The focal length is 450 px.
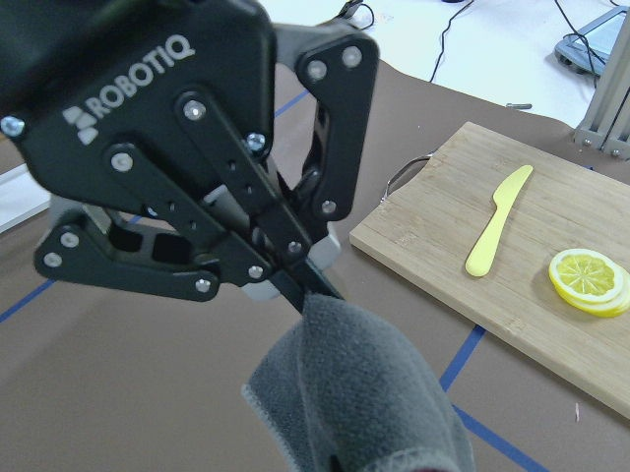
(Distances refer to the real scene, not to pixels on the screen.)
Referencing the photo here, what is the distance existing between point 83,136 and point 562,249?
0.445 m

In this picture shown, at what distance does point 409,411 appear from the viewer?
0.140m

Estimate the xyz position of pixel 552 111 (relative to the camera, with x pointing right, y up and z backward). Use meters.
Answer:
(0.399, 0.208, -0.766)

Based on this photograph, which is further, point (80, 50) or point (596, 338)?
point (596, 338)

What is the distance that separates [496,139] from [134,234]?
50.0 centimetres

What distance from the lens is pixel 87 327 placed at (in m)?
0.471

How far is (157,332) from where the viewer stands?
0.458m

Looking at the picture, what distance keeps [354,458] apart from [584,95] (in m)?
0.850

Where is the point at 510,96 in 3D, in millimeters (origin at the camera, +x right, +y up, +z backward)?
(343, 244, -805)

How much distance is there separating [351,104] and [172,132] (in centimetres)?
5.5

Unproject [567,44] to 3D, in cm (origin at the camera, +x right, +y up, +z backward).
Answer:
(47.4, 35.9, -85.6)

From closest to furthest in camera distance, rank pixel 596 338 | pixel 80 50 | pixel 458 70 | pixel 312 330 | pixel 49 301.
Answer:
pixel 80 50
pixel 312 330
pixel 596 338
pixel 49 301
pixel 458 70

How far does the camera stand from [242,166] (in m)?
0.142

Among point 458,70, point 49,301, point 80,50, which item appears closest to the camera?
point 80,50

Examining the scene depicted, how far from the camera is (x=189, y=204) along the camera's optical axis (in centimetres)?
14.6

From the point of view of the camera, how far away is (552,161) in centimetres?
52.8

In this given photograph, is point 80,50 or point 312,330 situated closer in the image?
point 80,50

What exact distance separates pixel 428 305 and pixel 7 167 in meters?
0.628

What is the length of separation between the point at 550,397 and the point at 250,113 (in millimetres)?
363

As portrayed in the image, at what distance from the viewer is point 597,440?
1.154 feet

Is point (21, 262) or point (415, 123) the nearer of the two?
point (21, 262)

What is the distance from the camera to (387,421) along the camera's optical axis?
137 millimetres

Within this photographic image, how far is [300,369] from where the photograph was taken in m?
0.165
